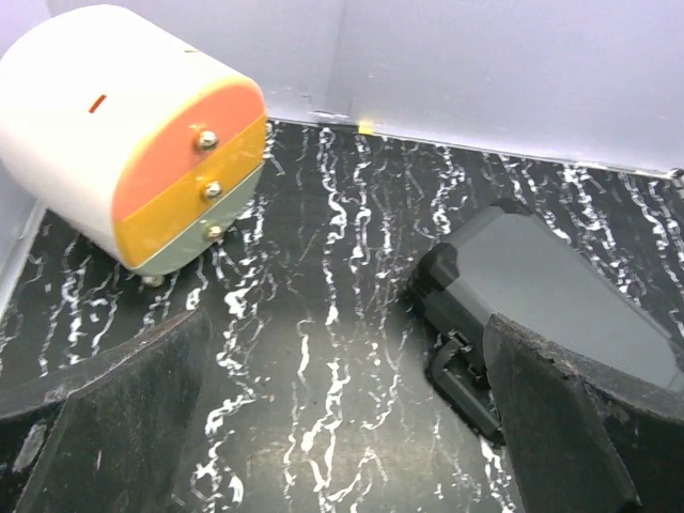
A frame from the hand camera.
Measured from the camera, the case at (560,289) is 58.5 cm away.
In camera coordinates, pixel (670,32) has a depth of 69.5 cm.
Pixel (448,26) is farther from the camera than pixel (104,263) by 10.0 cm.
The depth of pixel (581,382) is 8.5 cm.
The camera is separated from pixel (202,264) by 61.2 cm.
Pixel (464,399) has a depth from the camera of 56.4 cm.
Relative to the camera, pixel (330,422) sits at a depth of 53.6 cm.
